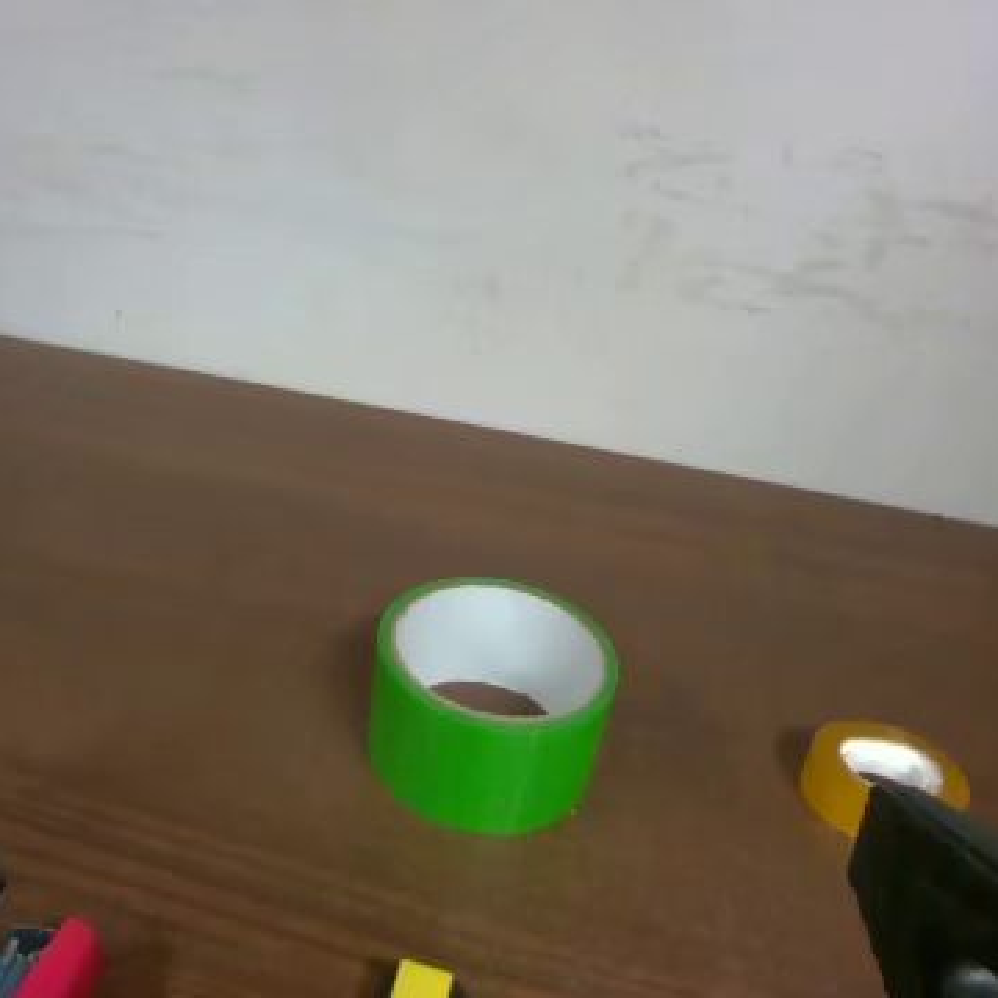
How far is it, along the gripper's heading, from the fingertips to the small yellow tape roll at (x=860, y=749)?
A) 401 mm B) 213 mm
B
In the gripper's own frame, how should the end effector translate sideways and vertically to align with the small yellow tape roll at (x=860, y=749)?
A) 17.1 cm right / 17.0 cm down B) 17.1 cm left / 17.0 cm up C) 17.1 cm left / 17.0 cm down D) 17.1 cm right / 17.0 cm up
A
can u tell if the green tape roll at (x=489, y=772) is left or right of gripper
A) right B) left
A
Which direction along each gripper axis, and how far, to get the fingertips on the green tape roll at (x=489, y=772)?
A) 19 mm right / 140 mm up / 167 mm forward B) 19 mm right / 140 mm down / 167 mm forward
B
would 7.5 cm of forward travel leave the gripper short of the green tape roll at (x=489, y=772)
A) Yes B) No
A
